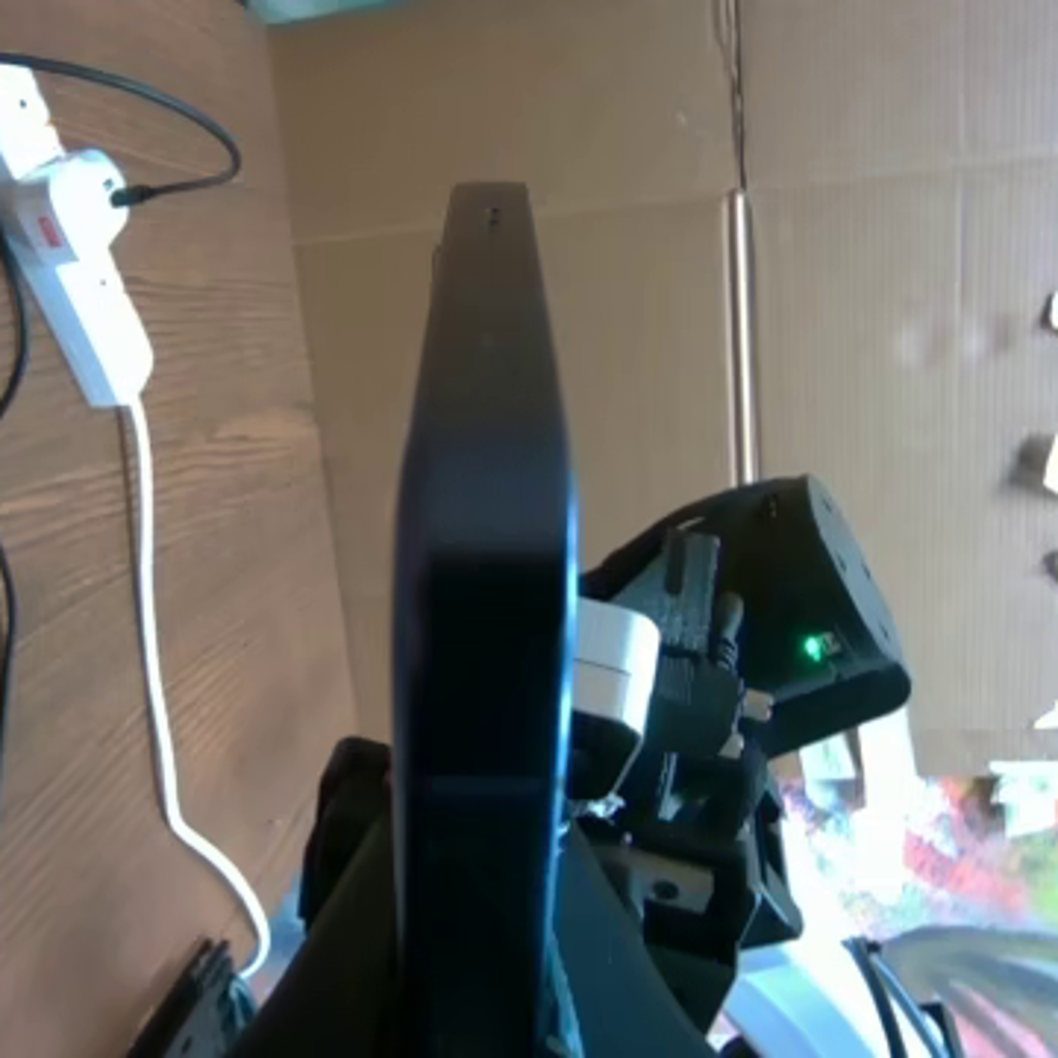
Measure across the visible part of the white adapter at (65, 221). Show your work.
Physical size ≈ 6.0 cm
Edge pixels: (13, 248), (110, 199)
Size in the image = √((110 − 13)² + (248 − 199)²) = 109 px
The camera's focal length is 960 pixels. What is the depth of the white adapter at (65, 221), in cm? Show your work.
Depth = focal length × physical size ÷ size in the image = 960 × 6.0 ÷ 109 = 52.8 cm
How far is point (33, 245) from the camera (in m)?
0.521
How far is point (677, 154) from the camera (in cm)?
88.8
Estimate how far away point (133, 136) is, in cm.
68.1
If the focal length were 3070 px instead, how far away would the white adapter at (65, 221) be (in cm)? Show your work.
Depth = focal length × physical size ÷ size in the image = 3070 × 6.0 ÷ 109 = 169.0 cm
